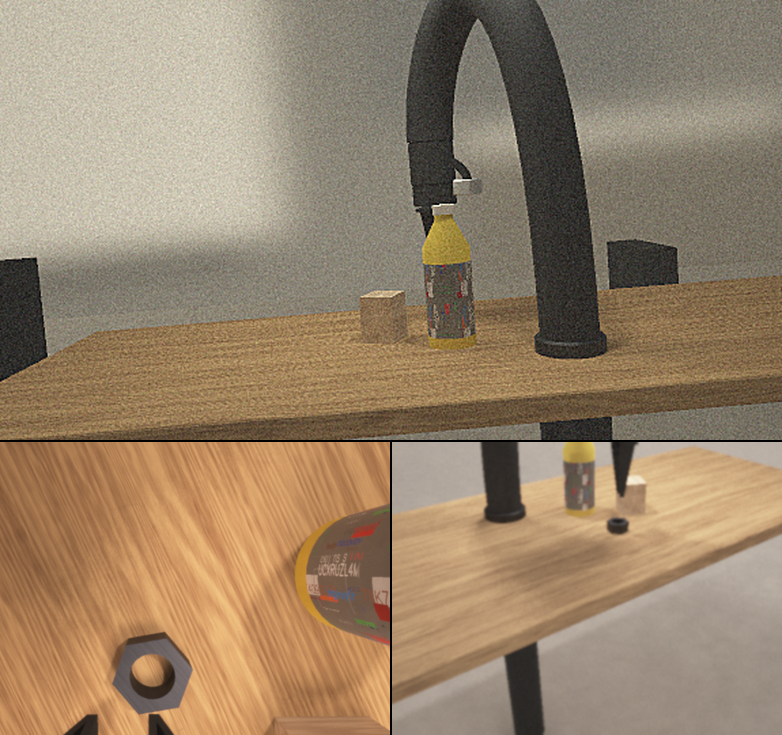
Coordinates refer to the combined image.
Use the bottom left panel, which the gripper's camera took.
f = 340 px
Centering the tool tip on the nut seen at (153, 694) calls for a sideways translation of 0.012 m to the right.
For the fingertips to be even with the nut seen at (153, 694), the arm must advance 0.064 m.
